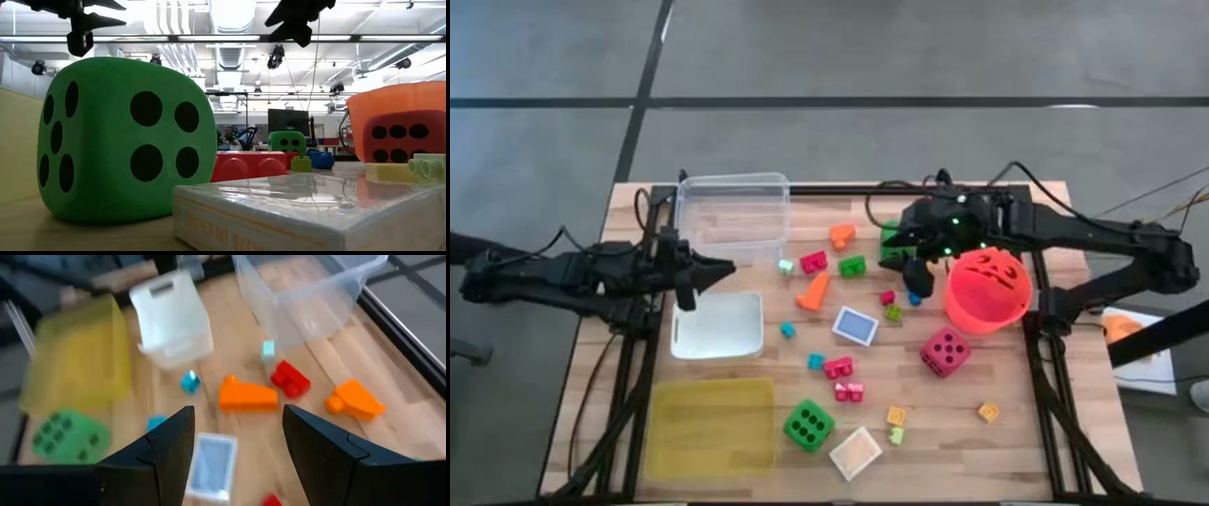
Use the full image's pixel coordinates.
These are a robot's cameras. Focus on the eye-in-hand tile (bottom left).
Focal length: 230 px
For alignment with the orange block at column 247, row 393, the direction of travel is right.
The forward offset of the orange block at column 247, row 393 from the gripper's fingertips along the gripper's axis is 10 inches.
